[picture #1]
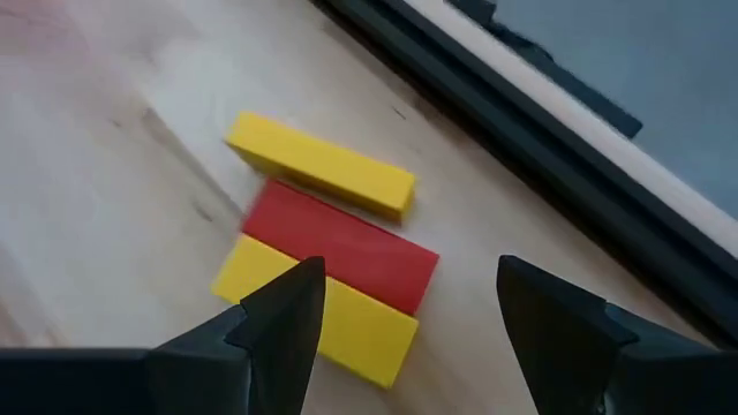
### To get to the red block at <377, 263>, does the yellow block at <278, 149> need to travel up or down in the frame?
Down

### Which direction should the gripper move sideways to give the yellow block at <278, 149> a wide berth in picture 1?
Right

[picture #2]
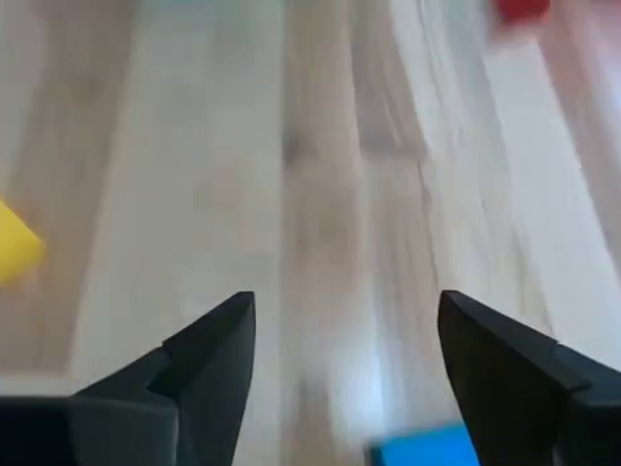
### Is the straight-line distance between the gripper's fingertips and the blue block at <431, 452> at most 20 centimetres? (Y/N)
Y

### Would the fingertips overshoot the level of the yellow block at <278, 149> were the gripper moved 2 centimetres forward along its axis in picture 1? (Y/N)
N

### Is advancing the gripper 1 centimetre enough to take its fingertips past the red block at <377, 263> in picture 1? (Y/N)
N

